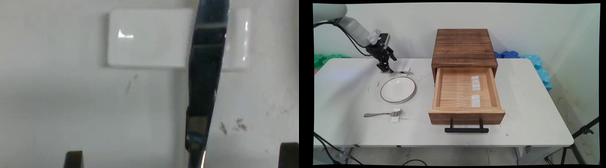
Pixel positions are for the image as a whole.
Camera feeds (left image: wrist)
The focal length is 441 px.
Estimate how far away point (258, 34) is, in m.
0.242
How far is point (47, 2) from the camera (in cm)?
26.6
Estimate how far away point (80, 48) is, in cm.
26.4
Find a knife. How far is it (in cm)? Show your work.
Location: (208, 74)
Opposite edges: (188, 78), (218, 83)
Size in pixels = √((218 - 188)² + (83 - 78)²) = 30 px
Real size ≈ 1.6 cm
Depth = focal length · real size / size in pixels = 441 · 1.6 / 30 = 23.5 cm
